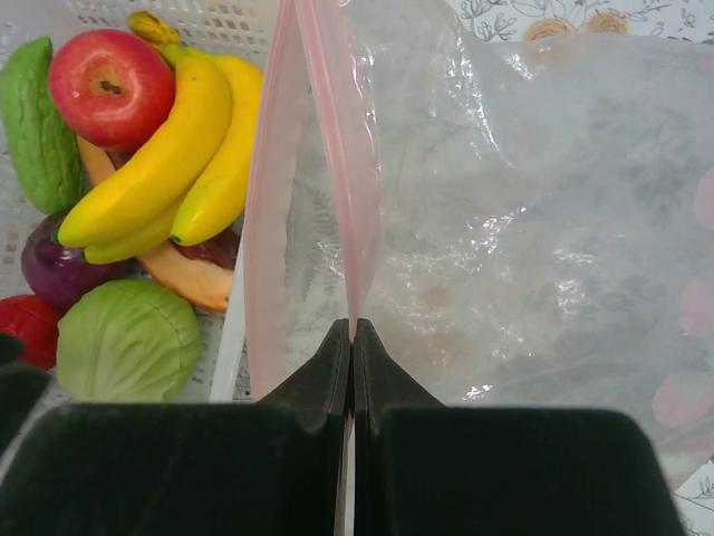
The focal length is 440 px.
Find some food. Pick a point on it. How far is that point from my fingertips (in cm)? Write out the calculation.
Where the fingertips would meet: at (353, 329), depth ~ 14.9 cm
Food: at (113, 88), depth ~ 27.2 cm
Ahead = object depth - fingertip depth = 27.2 - 14.9 = 12.3 cm
Right of the fingertips ~ -15.2 cm
Down from the fingertips ~ -13.5 cm
Total distance = sqrt(ahead**2 + right**2 + down**2) = sqrt(12.3**2 + (-15.2)**2 + (-13.5)**2) = 23.8 cm
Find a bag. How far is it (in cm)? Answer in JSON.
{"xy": [504, 200], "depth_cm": 33.2}
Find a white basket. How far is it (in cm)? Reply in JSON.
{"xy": [234, 27], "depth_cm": 31.3}
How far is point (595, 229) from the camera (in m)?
0.322
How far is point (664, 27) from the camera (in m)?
0.314
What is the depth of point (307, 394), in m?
0.084
